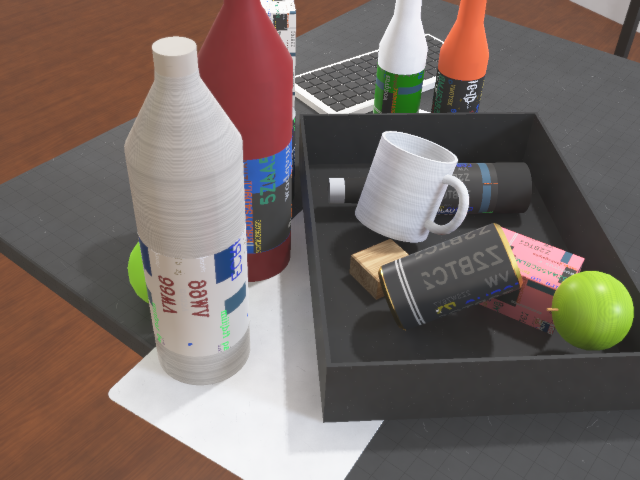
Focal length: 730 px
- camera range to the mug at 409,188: 74.1 centimetres
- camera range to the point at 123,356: 188.2 centimetres
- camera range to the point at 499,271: 65.4 centimetres
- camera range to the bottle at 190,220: 54.4 centimetres
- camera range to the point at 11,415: 173.2 centimetres
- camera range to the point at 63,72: 303.2 centimetres
